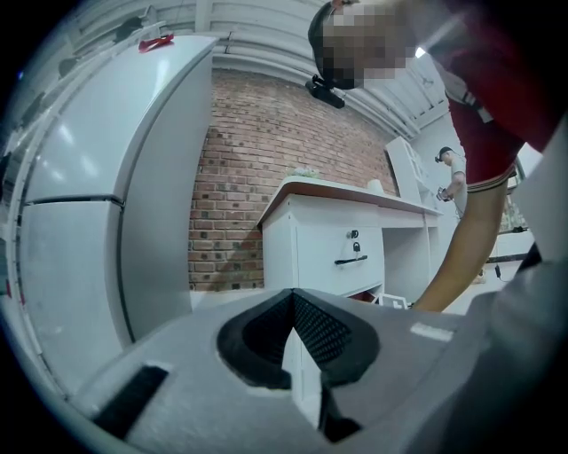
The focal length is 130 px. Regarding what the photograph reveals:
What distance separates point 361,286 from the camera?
340 millimetres

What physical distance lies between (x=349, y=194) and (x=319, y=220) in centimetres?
10.4

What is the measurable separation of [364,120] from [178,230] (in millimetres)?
2554

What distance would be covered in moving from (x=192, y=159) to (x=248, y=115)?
68.4 cm

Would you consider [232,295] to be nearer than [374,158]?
Yes

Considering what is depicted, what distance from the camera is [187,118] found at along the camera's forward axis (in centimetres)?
38.3

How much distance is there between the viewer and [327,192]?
0.31 meters

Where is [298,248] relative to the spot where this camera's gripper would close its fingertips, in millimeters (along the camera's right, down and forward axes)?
(20, -2, 181)

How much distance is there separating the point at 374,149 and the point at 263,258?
6.346 feet

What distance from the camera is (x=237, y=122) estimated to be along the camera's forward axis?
2.823ft

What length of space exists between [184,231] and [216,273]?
0.966 feet

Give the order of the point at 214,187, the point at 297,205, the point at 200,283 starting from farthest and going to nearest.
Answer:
the point at 214,187, the point at 200,283, the point at 297,205

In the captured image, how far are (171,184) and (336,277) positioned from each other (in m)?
0.61

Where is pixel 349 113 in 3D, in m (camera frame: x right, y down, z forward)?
(0.877, -1.568, 1.430)

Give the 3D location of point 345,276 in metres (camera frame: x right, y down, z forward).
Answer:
(0.158, 0.135, 0.325)

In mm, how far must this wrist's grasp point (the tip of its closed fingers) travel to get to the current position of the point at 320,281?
216

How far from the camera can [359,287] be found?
13.29 inches

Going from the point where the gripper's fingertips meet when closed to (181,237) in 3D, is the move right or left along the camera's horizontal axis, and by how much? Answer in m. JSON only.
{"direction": "left", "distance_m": 0.490}

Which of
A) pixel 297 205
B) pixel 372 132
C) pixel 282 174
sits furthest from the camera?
pixel 372 132

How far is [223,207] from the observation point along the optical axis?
75.8cm

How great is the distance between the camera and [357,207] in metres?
0.37

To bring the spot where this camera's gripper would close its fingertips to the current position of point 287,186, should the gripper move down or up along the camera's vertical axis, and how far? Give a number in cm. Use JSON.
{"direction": "up", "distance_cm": 13.3}

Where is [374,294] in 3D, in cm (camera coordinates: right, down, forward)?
(31.1, 24.7, 39.2)

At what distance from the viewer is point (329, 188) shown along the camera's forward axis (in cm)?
28.1

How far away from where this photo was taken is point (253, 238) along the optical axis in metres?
0.79

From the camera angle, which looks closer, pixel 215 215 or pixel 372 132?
pixel 215 215

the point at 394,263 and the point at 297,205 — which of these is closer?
the point at 297,205
